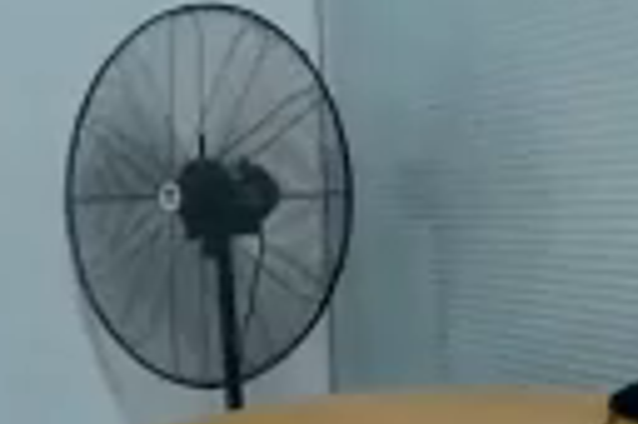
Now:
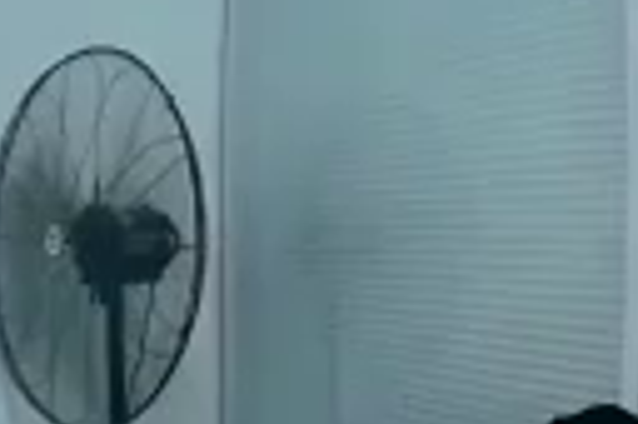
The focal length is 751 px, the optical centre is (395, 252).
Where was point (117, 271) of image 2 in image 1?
[227, 224]
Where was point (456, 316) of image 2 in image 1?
[568, 256]
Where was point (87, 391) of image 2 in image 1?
[199, 343]
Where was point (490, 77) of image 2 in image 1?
[594, 8]
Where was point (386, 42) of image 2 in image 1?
out of view
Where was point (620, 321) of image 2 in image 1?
out of view
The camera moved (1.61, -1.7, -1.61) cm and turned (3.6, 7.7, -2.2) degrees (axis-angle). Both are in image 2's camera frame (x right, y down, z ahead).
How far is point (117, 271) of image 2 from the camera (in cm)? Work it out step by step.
Same point in image 1: (227, 224)
Lens distortion: too large to triangulate
Depth by eye ≈ 145.0 cm
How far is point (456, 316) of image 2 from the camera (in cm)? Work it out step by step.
Same point in image 1: (568, 256)
Lens distortion: small
With the camera's turn undone = (568, 256) rotated by (-3.6, -7.7, 2.2) degrees = (463, 307)
Parallax in y = 307 − 316 = -9 px, too small to triangulate
Depth by eye ≈ 129.5 cm
